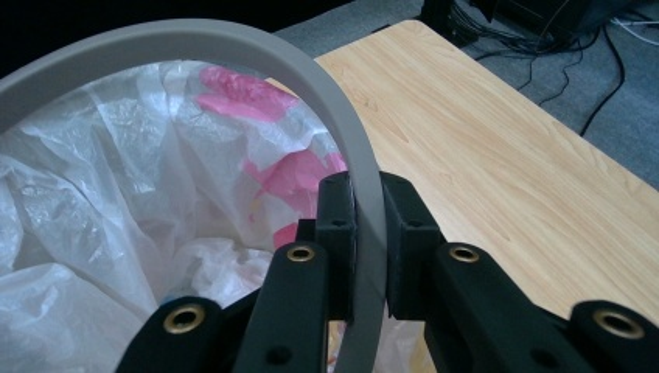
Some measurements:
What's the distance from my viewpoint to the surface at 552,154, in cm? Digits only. 43.7
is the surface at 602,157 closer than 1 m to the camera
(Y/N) Y
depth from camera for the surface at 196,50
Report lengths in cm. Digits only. 16.2
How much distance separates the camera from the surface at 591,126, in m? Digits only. 1.216
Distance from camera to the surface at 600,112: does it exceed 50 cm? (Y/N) Y
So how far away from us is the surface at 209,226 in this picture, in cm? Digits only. 22.3
